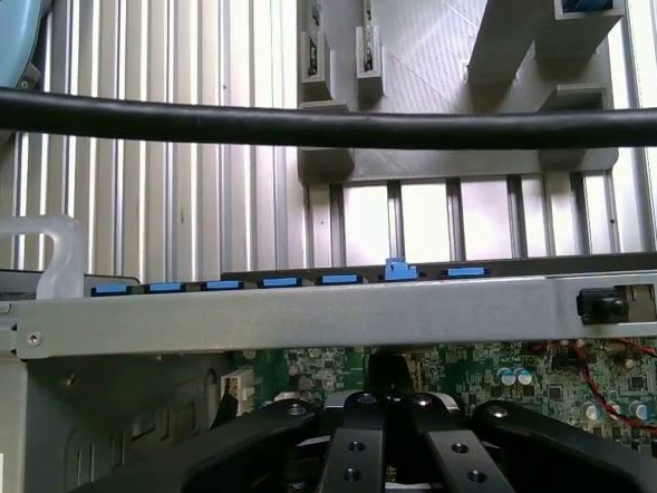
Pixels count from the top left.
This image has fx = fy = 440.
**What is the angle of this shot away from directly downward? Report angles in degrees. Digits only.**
11

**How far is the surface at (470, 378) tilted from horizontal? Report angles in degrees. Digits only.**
3

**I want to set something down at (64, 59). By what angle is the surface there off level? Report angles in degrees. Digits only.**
0

